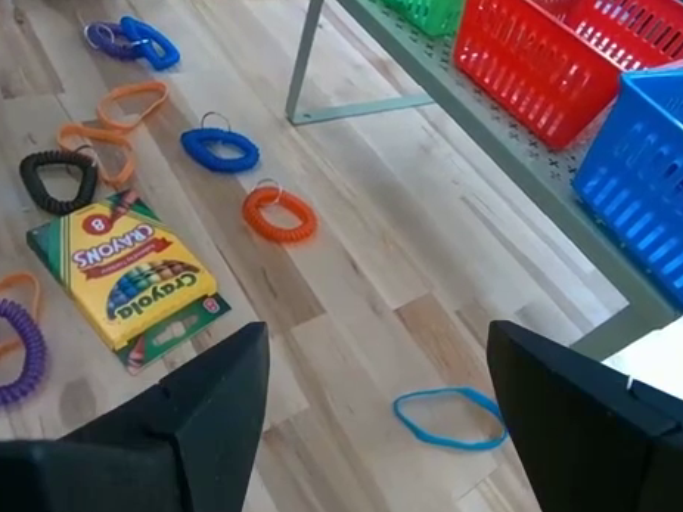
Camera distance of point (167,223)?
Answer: 33.8 cm.
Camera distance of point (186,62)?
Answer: 45.7 cm.
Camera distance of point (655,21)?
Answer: 31.2 cm.
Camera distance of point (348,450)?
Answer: 27.5 cm.
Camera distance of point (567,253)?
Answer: 43.4 cm.
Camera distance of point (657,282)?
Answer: 21.4 cm.
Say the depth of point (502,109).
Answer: 27.9 cm.
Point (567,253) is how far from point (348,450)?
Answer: 28.2 cm.
